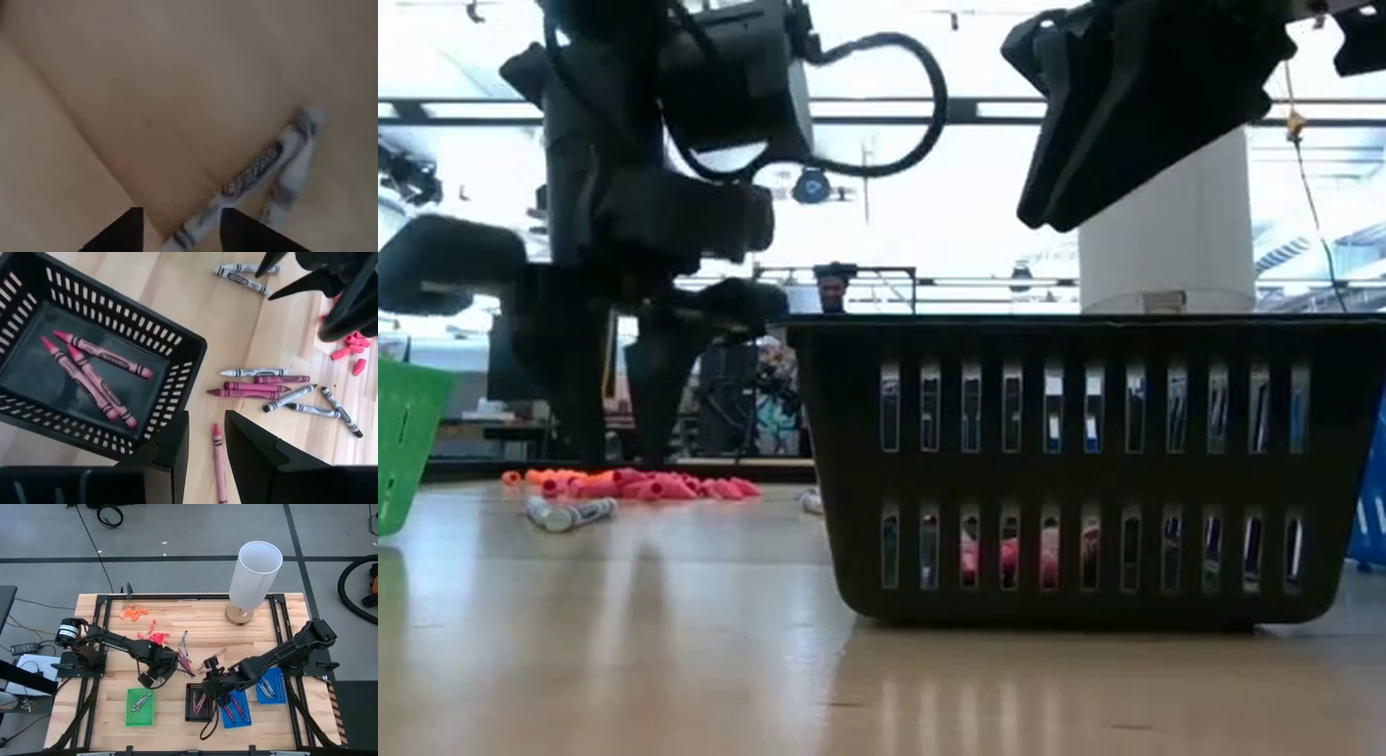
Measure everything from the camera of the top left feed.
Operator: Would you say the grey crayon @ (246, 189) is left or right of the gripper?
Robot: Right
